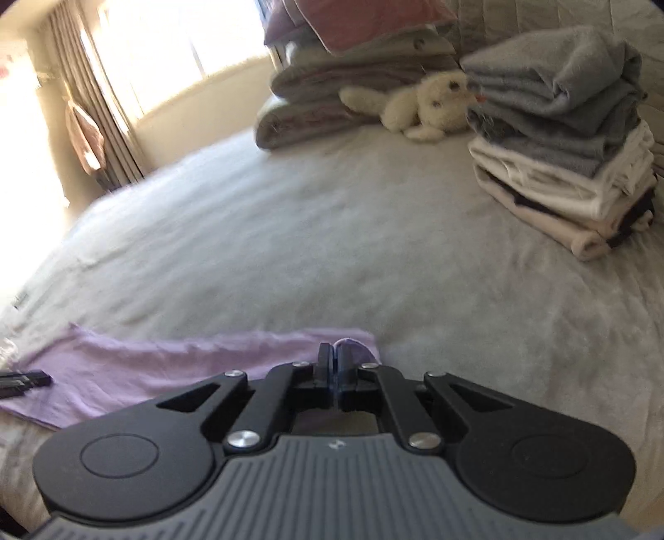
Question: What's the distance to point [349, 69] from the camera position?
Answer: 66.0 centimeters.

Question: Say whether point [211, 47] sits closer to the lens than point [241, 384] does.
Answer: No.

Question: Looking at this photo, what's the depth of point [234, 281]?
Answer: 33.9 centimeters.

Question: Measure how far point [349, 69] and point [234, 281] are from each other.
Answer: 64.0 centimeters.

Question: Where along the depth axis is point [203, 45], counting from the camera?
Answer: 195.8 centimeters.

Question: I want to know how far point [116, 129] is from the camera.
Answer: 200.1 centimeters.

Question: Less than 4.1 centimeters from the camera: is that where point [342, 393] is?
Answer: No.

Question: What's the spatial distance between point [241, 384] and point [203, 45]?
Answer: 298.5 centimeters.

